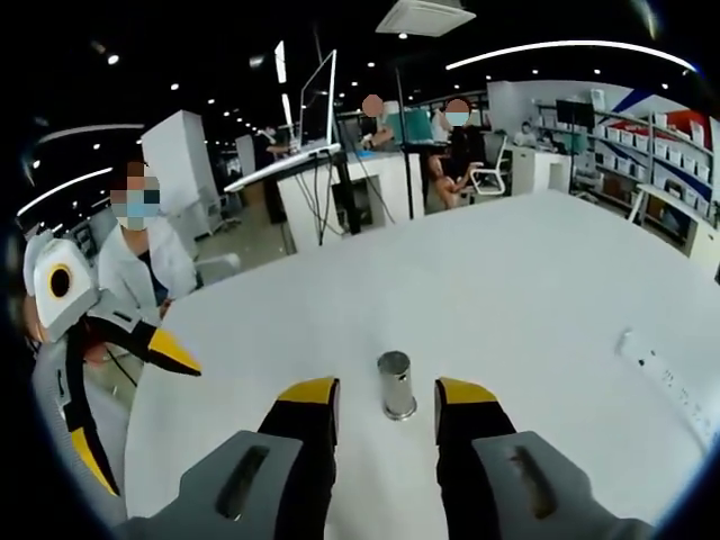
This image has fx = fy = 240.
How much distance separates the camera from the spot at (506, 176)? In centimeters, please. 279
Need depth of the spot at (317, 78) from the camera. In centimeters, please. 46
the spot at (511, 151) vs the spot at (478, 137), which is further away spot at (511, 151)
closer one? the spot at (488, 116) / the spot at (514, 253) spot at (514, 253)
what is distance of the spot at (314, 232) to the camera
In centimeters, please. 185
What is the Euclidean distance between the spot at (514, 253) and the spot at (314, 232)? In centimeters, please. 170
